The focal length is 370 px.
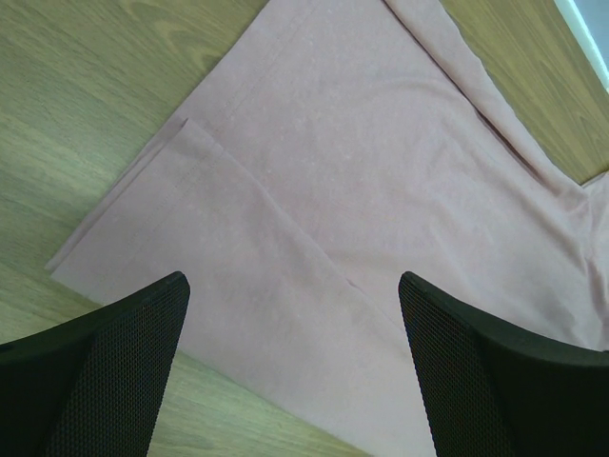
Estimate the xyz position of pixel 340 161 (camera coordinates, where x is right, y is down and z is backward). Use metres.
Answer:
(0.024, -0.053, -0.275)

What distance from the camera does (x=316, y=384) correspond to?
0.27 metres

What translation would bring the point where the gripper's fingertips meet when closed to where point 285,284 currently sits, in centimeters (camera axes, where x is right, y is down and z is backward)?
(-0.8, 1.7, -10.9)

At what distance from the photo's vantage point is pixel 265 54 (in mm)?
244

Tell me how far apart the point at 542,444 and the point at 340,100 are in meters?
0.25

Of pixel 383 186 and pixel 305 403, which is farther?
pixel 383 186

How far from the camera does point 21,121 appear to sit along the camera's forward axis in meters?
0.18

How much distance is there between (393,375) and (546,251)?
0.24m

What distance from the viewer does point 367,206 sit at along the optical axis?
0.29m

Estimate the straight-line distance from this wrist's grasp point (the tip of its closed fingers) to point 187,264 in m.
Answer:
0.10

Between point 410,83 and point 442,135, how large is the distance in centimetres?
5.5

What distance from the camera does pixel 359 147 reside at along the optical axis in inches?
11.16

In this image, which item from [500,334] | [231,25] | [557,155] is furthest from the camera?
[557,155]

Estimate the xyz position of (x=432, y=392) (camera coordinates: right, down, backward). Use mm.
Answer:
(38, 48, -111)

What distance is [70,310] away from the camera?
19.8 cm

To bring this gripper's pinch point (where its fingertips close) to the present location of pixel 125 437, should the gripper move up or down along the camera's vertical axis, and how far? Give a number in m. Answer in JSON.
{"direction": "down", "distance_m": 0.036}

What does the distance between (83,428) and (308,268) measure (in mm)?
193

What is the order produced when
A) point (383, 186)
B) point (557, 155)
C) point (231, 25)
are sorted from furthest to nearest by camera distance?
1. point (557, 155)
2. point (383, 186)
3. point (231, 25)

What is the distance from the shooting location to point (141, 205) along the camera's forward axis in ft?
0.69

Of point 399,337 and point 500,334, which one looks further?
point 399,337

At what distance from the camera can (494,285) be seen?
368 millimetres

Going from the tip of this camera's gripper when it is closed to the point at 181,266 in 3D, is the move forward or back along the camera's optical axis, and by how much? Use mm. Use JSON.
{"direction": "forward", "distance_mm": 75}

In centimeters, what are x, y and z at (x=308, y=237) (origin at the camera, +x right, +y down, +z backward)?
(0.1, 0.3, -26.5)

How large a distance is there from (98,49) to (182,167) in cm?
7.4

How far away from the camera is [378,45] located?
28.8 centimetres

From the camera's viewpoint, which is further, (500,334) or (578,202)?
(578,202)

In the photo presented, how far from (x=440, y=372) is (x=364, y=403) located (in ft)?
0.70
